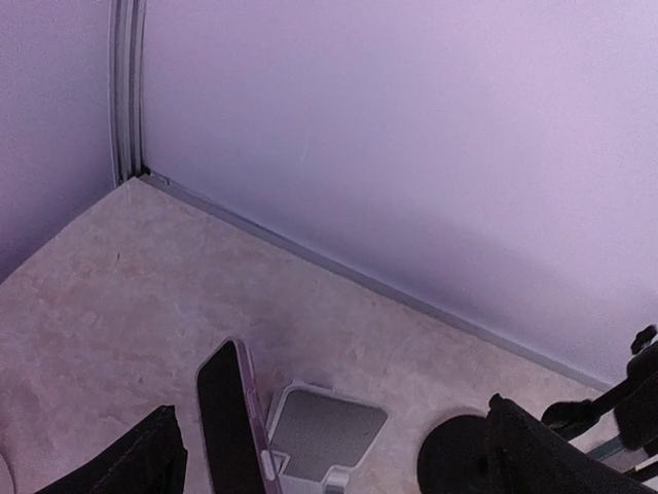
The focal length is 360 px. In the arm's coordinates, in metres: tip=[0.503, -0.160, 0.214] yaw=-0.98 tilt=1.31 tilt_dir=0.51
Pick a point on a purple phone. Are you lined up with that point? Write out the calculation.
Purple phone: at (241, 465)
Where the gripper would land if it went straight down: below the picture
Gap right in the picture: about -0.017 m
Gap up in the picture: about 0.020 m
Picture right, in the arm's axes = (cos(yaw), sin(yaw)) = (cos(-0.98), sin(-0.98)) = (0.557, -0.830)
Picture up, in the arm's axes = (-sin(yaw), cos(yaw)) = (0.830, 0.557)
Move = gap right * picture right + gap up * picture up = -0.017 * (0.557, -0.830) + 0.020 * (0.830, 0.557) = (0.007, 0.025) m
Target = tip + move = (0.503, -0.160) + (0.007, 0.025) = (0.510, -0.135) m
Length of the move = sqrt(0.007^2 + 0.025^2) = 0.026 m
Lined up (within 0.02 m)? 0.026 >= 0.02, so no
